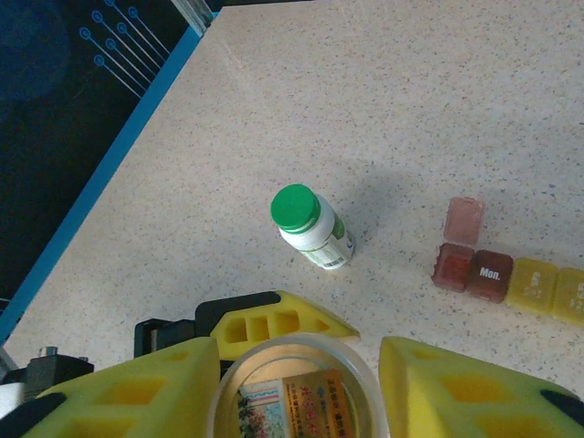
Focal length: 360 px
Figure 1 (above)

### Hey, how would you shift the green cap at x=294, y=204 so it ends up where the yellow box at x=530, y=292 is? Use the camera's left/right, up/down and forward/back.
right 7.1 in / down 2.7 in / back 0.9 in

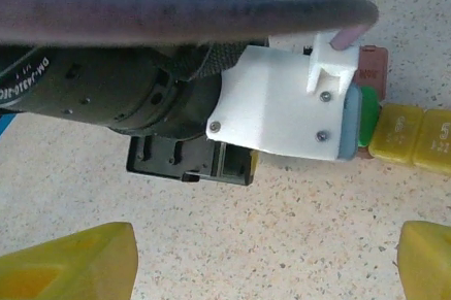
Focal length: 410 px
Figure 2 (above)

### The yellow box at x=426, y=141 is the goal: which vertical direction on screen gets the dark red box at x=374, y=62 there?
down

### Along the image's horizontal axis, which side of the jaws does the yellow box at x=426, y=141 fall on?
right

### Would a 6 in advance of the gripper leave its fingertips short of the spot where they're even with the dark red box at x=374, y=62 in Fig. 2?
yes

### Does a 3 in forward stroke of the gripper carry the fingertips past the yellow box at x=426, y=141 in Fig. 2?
no

